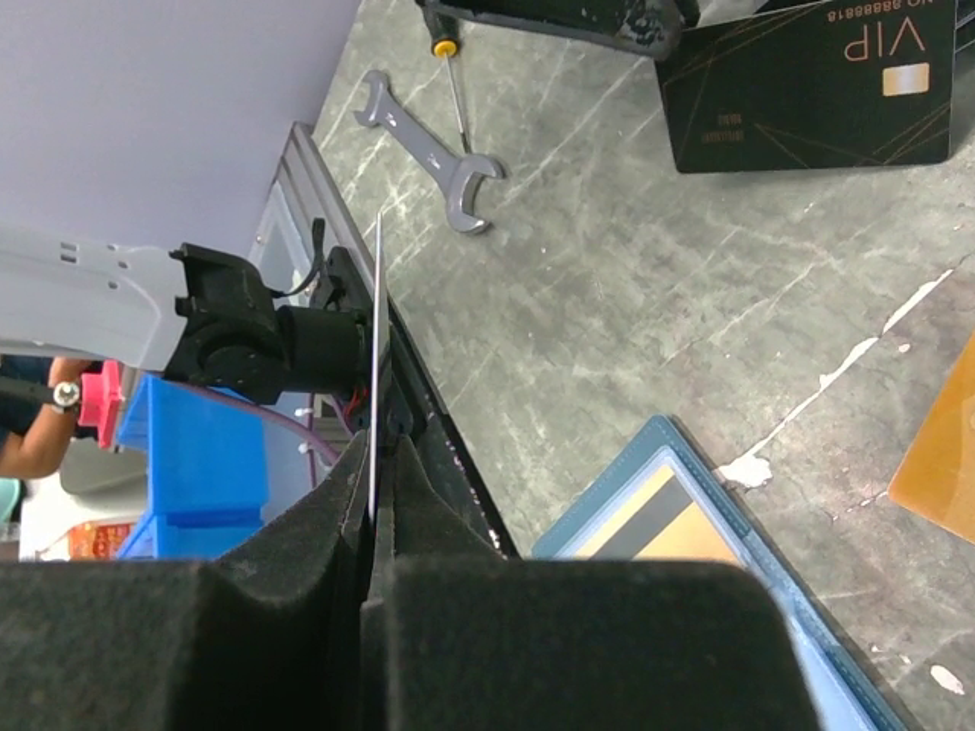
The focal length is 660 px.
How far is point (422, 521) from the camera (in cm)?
9.0
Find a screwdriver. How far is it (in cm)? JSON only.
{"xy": [442, 41], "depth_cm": 42.6}
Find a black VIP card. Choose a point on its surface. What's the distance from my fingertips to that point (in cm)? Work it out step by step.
Where the fingertips would meet: pixel (382, 445), depth ≈ 14.9 cm
Black VIP card: pixel (806, 87), depth ≈ 21.2 cm
Forward = object depth - fingertip depth = 21.2 - 14.9 = 6.3 cm
Right of the fingertips ≈ 13.5 cm
Down from the fingertips ≈ -10.8 cm
Total distance = √(forward² + right² + down²) = √(6.3² + 13.5² + (-10.8)²) = 18.4 cm
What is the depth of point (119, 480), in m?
2.864
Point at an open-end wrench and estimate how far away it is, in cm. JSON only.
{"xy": [456, 171], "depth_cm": 40.8}
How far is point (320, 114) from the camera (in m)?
0.627
